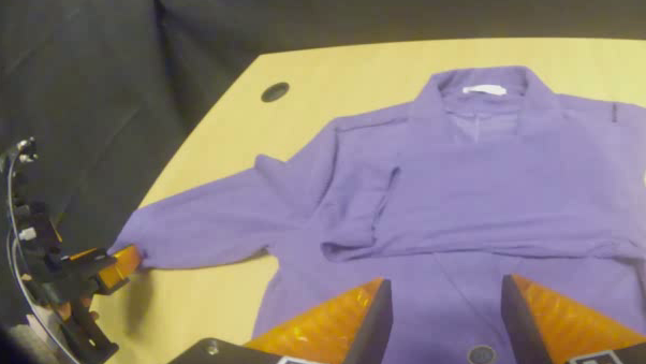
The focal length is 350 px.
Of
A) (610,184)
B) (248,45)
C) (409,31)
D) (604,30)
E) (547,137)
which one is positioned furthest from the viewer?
(248,45)

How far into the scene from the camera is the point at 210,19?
0.724 m

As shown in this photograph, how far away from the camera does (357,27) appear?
55.3 centimetres

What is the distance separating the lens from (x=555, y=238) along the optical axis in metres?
0.221

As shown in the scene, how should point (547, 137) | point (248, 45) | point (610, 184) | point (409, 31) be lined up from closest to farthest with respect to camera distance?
point (610, 184) → point (547, 137) → point (409, 31) → point (248, 45)

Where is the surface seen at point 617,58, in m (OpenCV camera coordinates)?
(0.400, -0.188, 0.317)

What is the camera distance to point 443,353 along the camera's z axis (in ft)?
0.716

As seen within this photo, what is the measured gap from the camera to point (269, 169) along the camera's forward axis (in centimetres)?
43.1

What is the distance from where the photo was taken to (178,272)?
1.342 ft

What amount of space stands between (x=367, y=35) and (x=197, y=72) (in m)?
0.577

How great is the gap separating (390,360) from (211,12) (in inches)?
32.22

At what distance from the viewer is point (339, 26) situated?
1.868 ft

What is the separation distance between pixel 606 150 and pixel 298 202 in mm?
320

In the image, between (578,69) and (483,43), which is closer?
(578,69)

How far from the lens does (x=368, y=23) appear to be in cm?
53.4

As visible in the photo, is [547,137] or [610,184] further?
[547,137]

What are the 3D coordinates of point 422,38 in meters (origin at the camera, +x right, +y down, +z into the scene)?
(0.156, -0.273, 0.512)

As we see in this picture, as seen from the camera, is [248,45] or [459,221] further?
[248,45]

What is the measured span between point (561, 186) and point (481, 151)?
0.094 meters

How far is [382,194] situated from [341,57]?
13.80 inches

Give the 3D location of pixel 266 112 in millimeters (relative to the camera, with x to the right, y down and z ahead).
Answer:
(-94, -121, 541)

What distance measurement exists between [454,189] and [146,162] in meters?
0.907

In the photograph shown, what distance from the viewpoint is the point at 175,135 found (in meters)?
1.002
